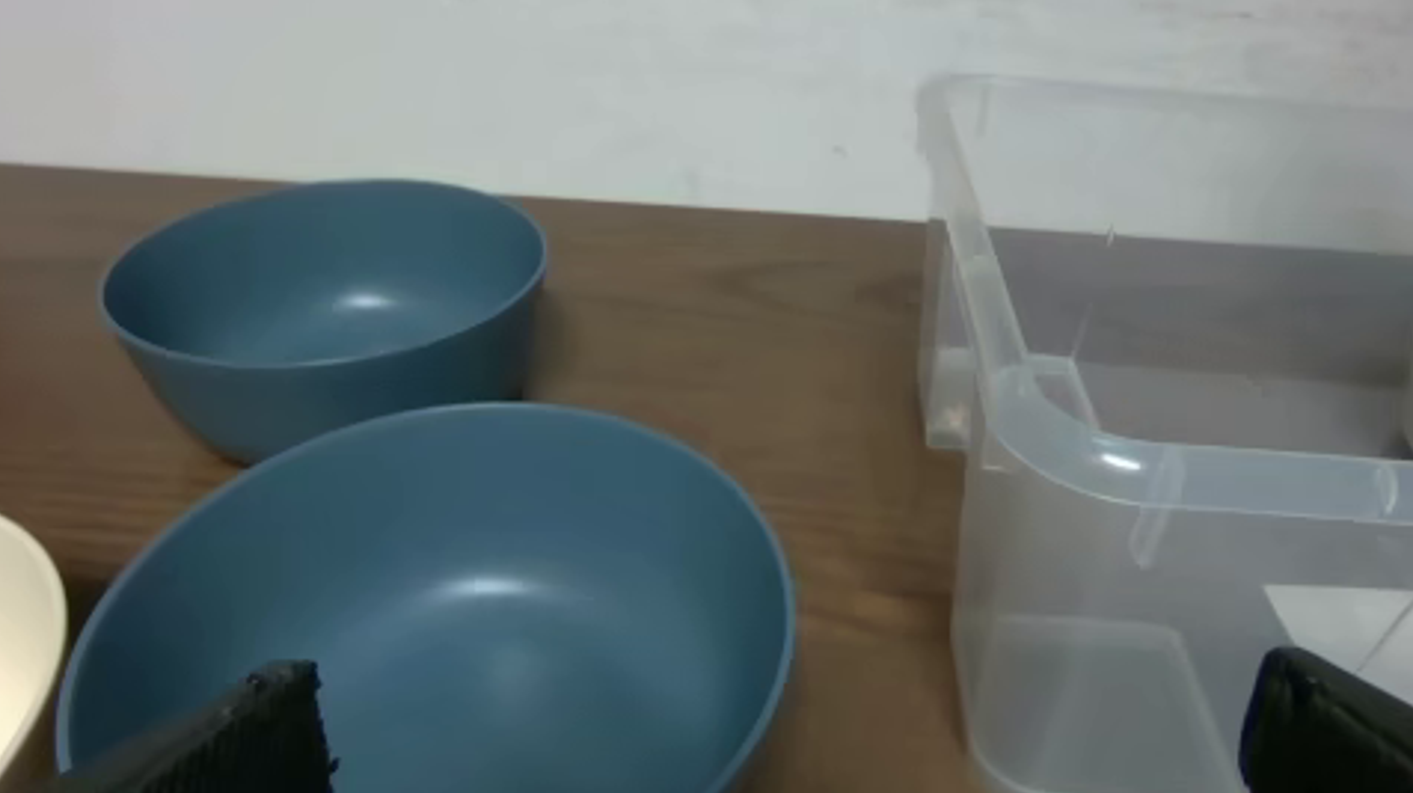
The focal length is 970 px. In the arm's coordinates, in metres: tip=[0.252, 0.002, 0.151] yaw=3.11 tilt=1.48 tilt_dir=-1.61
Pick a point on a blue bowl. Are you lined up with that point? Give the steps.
Blue bowl: at (322, 307)
Where the gripper would land, going straight down: below the picture
Gap right in the picture: about -0.203 m
Gap up in the picture: about 0.343 m
Picture right, in the arm's axes = (cos(yaw), sin(yaw)) = (cos(3.11), sin(3.11)) = (-1.000, 0.032)
Picture up, in the arm's axes = (-sin(yaw), cos(yaw)) = (-0.032, -1.000)
Move = gap right * picture right + gap up * picture up = -0.203 * (-1.000, 0.032) + 0.343 * (-0.032, -1.000) = (0.192, -0.349) m
New position = tip + move = (0.252, 0.002) + (0.192, -0.349) = (0.444, -0.347) m
Length of the move = sqrt(0.192^2 + (-0.349)^2) = 0.398 m
Lined up (within 0.02 m)? 0.398 >= 0.02, so no
